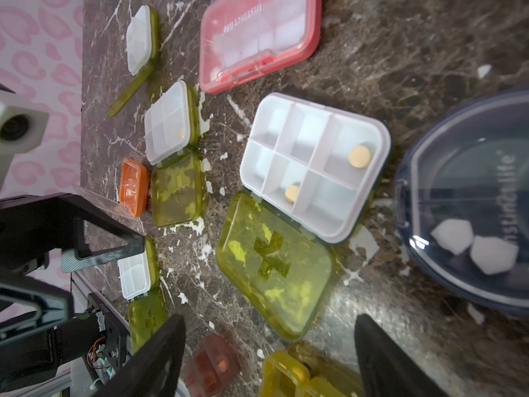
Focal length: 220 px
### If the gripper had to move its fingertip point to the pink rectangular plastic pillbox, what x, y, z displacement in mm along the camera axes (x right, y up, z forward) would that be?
-8, 169, 78

